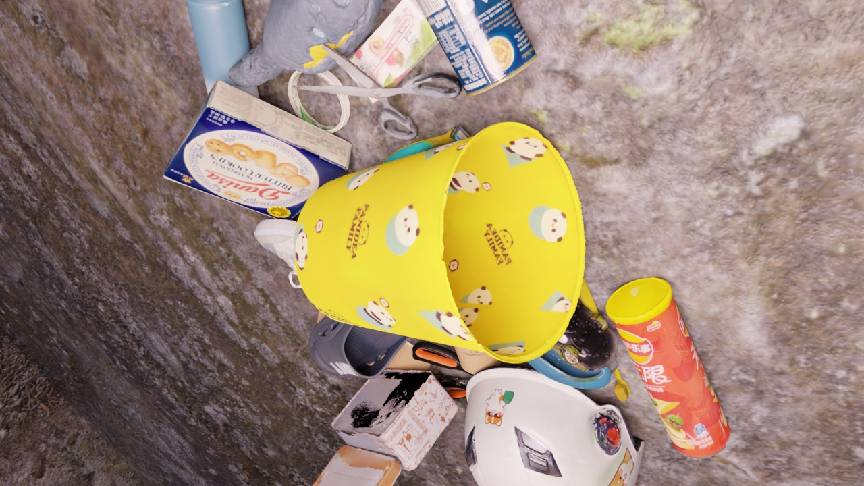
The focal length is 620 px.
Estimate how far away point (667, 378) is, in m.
0.66
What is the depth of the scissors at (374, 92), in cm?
65.1
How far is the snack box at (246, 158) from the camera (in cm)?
79.9
